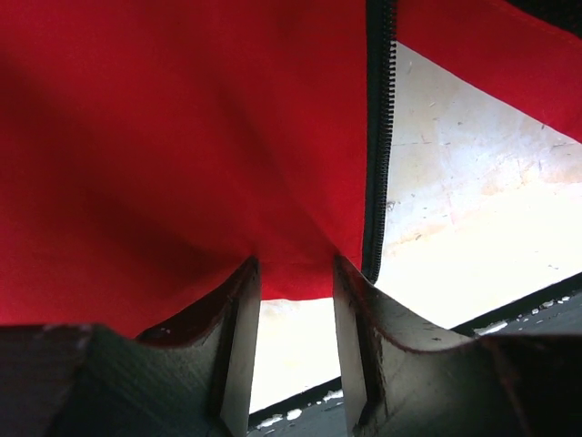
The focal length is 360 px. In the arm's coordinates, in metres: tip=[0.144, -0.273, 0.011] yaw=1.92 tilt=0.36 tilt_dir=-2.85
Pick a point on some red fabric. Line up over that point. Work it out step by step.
Red fabric: at (183, 138)
Spot straight below the gripper: (297, 264)
Offset right in the picture ≈ -0.036 m
Offset up in the picture ≈ 0.058 m
Picture right, in the arm's axes = (cos(yaw), sin(yaw)) = (cos(1.92), sin(1.92)) = (-0.342, 0.940)
Picture up, in the arm's axes = (-sin(yaw), cos(yaw)) = (-0.940, -0.342)
Move = offset right · picture right + offset up · picture up = -0.036 · (-0.342, 0.940) + 0.058 · (-0.940, -0.342) = (-0.042, -0.054) m
New position = tip + move = (0.144, -0.273) + (-0.042, -0.054) = (0.102, -0.327) m
Distance to move = √((-0.042)² + (-0.054)²) = 0.068 m
Already lined up (within 0.02 m)? 0.068 ≥ 0.02, so no
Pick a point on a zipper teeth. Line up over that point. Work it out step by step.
Zipper teeth: at (385, 118)
Spot straight below the gripper: (297, 264)
Offset right in the picture ≈ 0.028 m
Offset up in the picture ≈ 0.062 m
Picture right, in the arm's axes = (cos(yaw), sin(yaw)) = (cos(1.92), sin(1.92)) = (-0.342, 0.940)
Picture up, in the arm's axes = (-sin(yaw), cos(yaw)) = (-0.940, -0.342)
Move = offset right · picture right + offset up · picture up = 0.028 · (-0.342, 0.940) + 0.062 · (-0.940, -0.342) = (-0.068, 0.005) m
New position = tip + move = (0.144, -0.273) + (-0.068, 0.005) = (0.076, -0.268) m
Distance to move = √((-0.068)² + 0.005²) = 0.068 m
Already lined up (within 0.02 m)? 0.068 ≥ 0.02, so no
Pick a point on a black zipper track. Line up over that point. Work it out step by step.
Black zipper track: at (378, 190)
Spot straight below the gripper: (297, 264)
Offset right in the picture ≈ 0.030 m
Offset up in the picture ≈ 0.035 m
Picture right, in the arm's axes = (cos(yaw), sin(yaw)) = (cos(1.92), sin(1.92)) = (-0.342, 0.940)
Picture up, in the arm's axes = (-sin(yaw), cos(yaw)) = (-0.940, -0.342)
Move = offset right · picture right + offset up · picture up = 0.030 · (-0.342, 0.940) + 0.035 · (-0.940, -0.342) = (-0.043, 0.016) m
New position = tip + move = (0.144, -0.273) + (-0.043, 0.016) = (0.101, -0.257) m
Distance to move = √((-0.043)² + 0.016²) = 0.046 m
Already lined up (within 0.02 m)? 0.046 ≥ 0.02, so no
